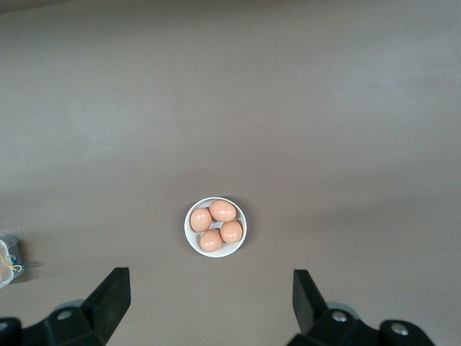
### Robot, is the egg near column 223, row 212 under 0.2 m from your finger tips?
No.

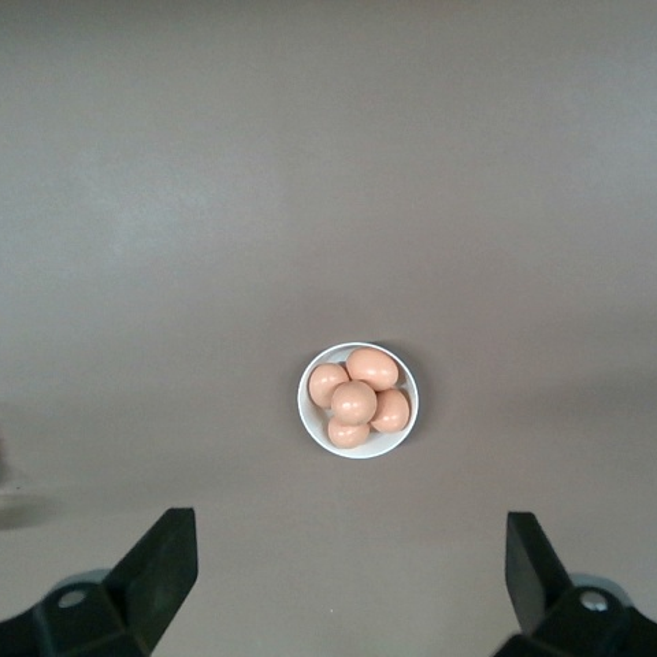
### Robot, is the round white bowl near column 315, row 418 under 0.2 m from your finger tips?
No.

